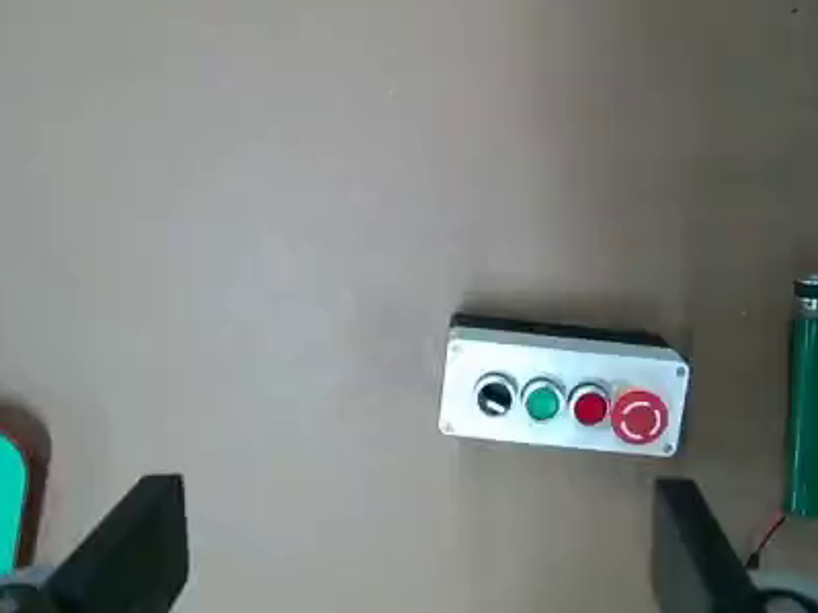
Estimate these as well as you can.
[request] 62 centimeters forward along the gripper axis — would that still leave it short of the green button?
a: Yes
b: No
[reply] b
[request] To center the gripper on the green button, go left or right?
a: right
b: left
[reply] a
